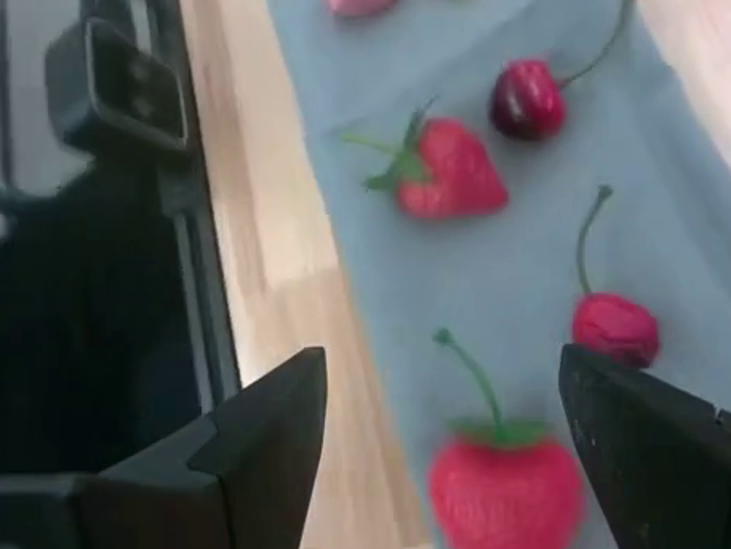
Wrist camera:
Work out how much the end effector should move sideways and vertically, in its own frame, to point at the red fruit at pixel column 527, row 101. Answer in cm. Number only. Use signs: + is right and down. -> +2.8, -5.0
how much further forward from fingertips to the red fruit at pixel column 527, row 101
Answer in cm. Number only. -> 6.6
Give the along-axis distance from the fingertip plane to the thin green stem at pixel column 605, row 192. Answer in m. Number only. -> 0.057
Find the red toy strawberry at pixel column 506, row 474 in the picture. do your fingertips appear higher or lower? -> higher
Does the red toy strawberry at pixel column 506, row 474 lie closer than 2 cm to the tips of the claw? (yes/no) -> no
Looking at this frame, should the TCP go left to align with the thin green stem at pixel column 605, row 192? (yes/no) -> no
